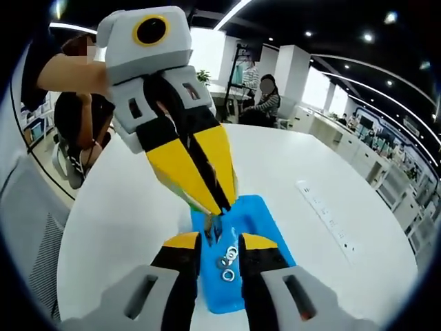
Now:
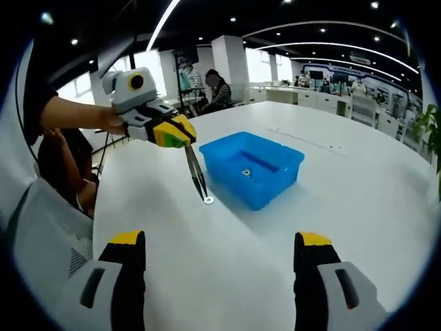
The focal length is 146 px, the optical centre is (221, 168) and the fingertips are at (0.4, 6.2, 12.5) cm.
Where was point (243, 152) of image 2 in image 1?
[248, 218]
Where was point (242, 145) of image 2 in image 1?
[250, 211]
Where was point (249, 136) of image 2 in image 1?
[260, 206]
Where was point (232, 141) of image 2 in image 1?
[242, 203]
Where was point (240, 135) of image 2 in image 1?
[252, 200]
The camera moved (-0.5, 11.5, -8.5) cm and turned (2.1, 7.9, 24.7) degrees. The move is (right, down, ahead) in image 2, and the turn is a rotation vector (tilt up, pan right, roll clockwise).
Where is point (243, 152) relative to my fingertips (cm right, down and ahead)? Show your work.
Same point in image 1: (248, 218)
Lens distortion: small
With the camera's turn undone = (248, 218) rotated by (-2.1, -7.9, -24.7) degrees = (248, 211)
Parallax in y = 211 - 152 = 59 px
Pixels from centre = 211 - 168 = 43 px
Depth = (focal length * move down - pixels from centre * move ahead) / parallax = (146 * 11.5 - 43 * (-8.5)) / 59 = (1679 - (-365.5)) / 59 = 2044.5 / 59 = 34.7 cm
Right of the camera ≈ 5.4 cm
Down from the camera ≈ -3.9 cm
Offset = (right, down, depth) - fingertips = (5.4, -3.9, 34.7) - (0.4, 6.2, 12.5) = (5.0, -10.1, 22.2) cm
Would the fingertips close on that exact spot? no
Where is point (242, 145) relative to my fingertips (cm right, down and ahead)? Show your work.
Same point in image 1: (250, 211)
Lens distortion: small
With the camera's turn undone = (250, 211) rotated by (-2.1, -7.9, -24.7) degrees = (246, 204)
Parallax in y = 204 - 145 = 59 px
Pixels from centre = 204 - 168 = 36 px
Depth = (focal length * move down - pixels from centre * move ahead) / parallax = (146 * 11.5 - 36 * (-8.5)) / 59 = (1679 - (-306)) / 59 = 1985 / 59 = 33.6 cm
Right of the camera = (x - centre x) * depth / focal length = (242 - 221) * 33.6 / 146 = 4.8 cm
Down from the camera = (y - centre y) * depth / focal length = (145 - 168) * 33.6 / 146 = -5.3 cm
Offset = (right, down, depth) - fingertips = (4.8, -5.3, 33.6) - (0.4, 6.2, 12.5) = (4.4, -11.5, 21.1) cm
Would the fingertips close on that exact spot? no
